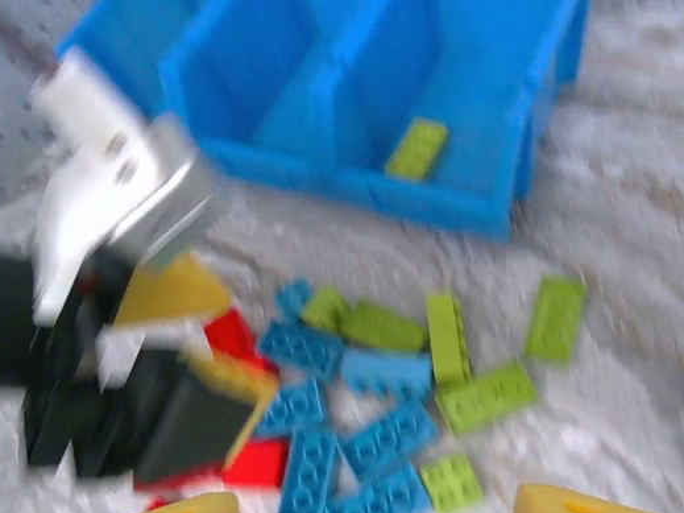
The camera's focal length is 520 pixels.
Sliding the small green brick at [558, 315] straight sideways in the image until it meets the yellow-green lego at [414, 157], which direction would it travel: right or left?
left

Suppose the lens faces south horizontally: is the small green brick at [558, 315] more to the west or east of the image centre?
west

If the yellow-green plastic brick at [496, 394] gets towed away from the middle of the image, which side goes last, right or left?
left

